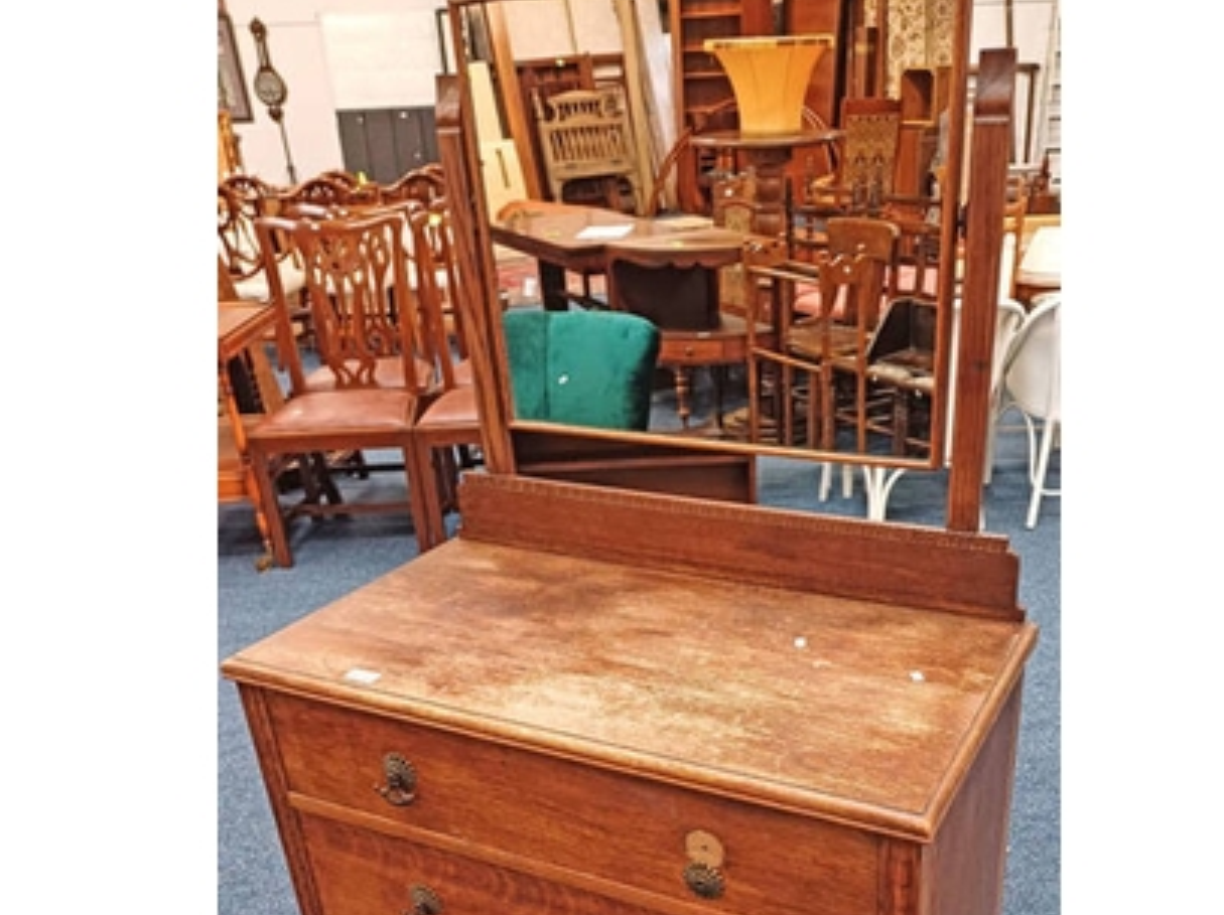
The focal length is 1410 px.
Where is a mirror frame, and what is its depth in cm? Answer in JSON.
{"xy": [956, 246], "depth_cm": 169.2}
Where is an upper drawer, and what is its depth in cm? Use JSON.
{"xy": [590, 822], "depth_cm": 170.3}
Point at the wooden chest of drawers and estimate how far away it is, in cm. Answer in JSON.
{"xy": [669, 804], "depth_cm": 163.1}
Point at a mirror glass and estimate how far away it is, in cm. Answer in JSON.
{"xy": [732, 182], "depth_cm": 204.8}
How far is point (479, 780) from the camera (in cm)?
177.1
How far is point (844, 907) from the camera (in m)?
1.57
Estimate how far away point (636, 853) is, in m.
1.69
